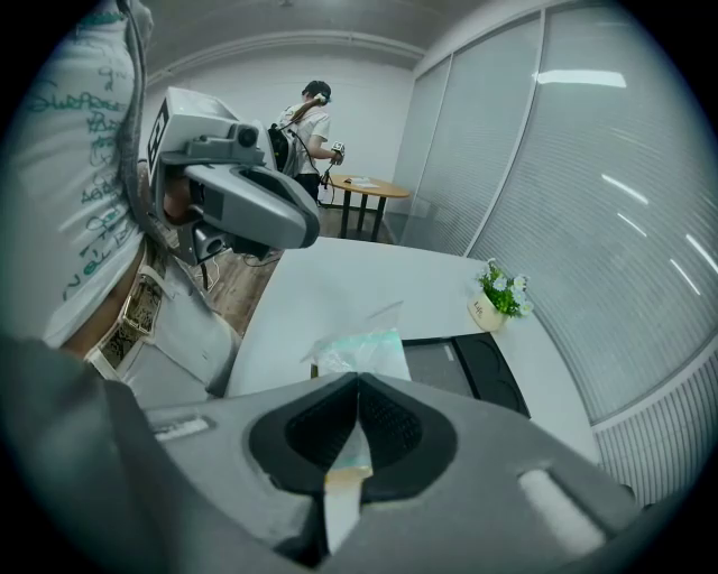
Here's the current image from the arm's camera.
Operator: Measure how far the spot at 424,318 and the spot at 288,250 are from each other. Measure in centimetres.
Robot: 48.3 cm.
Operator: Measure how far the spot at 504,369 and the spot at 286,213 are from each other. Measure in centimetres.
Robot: 42.3 cm.
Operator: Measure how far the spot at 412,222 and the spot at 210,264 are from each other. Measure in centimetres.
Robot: 230.0 cm.
